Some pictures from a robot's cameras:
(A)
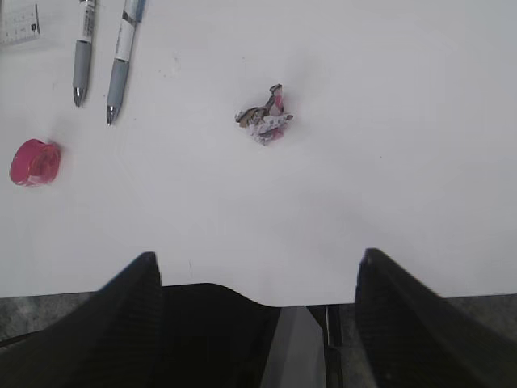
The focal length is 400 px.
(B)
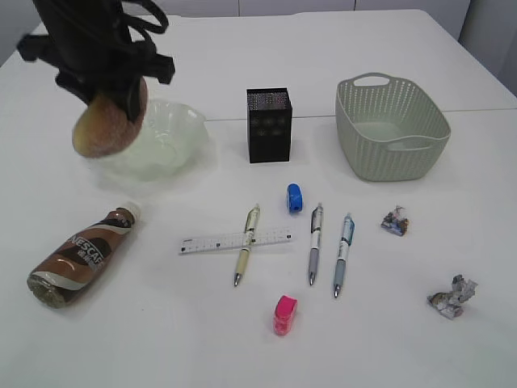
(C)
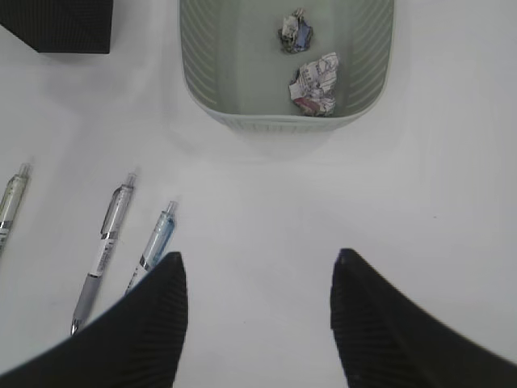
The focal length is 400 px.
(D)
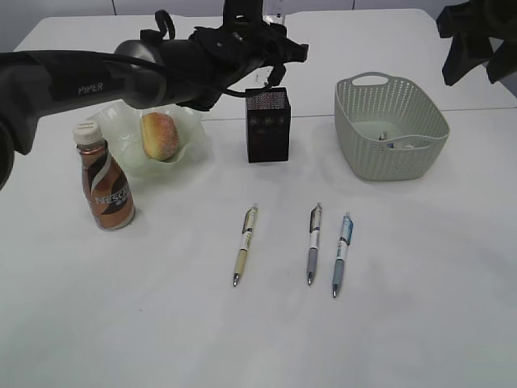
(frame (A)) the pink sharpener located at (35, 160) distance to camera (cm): 34
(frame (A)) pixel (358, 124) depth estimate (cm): 31
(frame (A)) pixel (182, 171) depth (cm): 34
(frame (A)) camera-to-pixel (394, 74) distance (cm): 31
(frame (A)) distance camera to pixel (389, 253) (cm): 32
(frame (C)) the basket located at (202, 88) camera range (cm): 32
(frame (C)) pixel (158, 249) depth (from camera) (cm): 36
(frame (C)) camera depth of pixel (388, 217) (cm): 36
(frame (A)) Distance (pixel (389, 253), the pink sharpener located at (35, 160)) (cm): 30
